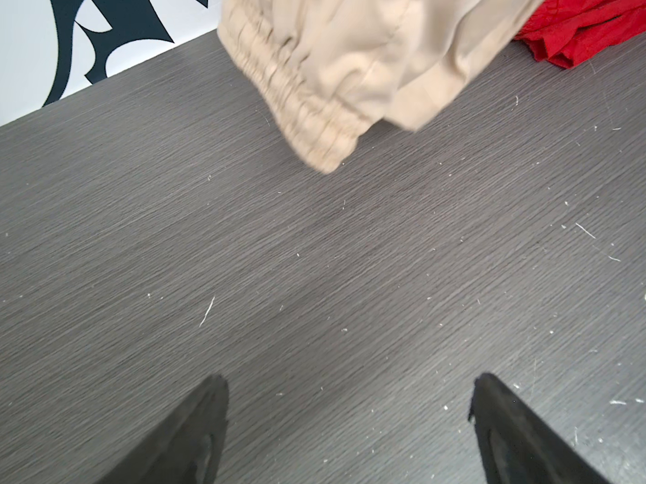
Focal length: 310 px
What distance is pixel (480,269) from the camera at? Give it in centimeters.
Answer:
~24.1 centimeters
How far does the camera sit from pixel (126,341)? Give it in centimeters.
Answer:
~27.0 centimeters
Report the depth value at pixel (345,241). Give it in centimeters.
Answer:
~27.0 centimeters
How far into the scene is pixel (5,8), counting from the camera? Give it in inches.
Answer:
~13.7 inches
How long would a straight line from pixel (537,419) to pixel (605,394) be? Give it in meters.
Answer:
~0.195 meters
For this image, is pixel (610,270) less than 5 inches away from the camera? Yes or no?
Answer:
No
